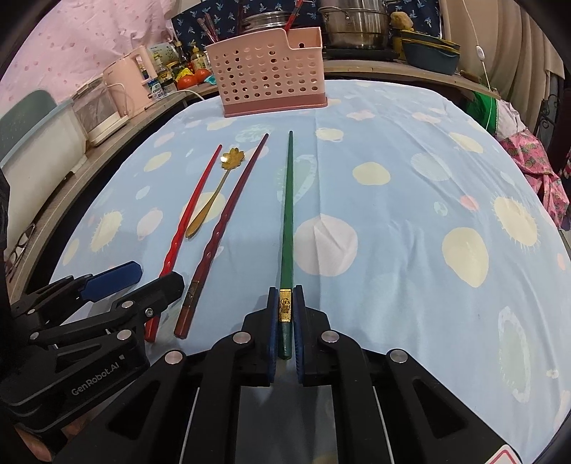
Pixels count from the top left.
nearer the camera? the pink perforated utensil basket located at (268, 74) or the gold flower-bowl spoon located at (213, 192)
(a) the gold flower-bowl spoon (b) the pink perforated utensil basket
a
What's the distance to the dark red chopstick located at (226, 212) from the camera position?
(a) 18 cm (b) 25 cm (c) 35 cm (d) 50 cm
a
Find the depth of the spot at (323, 220).
(a) 33 cm (b) 16 cm
b
Say the depth of the green chopstick located at (287, 213).
(a) 8 cm (b) 16 cm (c) 4 cm
b
Please determine how far apart the green chopstick located at (287, 213) and the dark red chopstick located at (226, 212) are.
(a) 13 cm (b) 8 cm (c) 3 cm (d) 5 cm
d
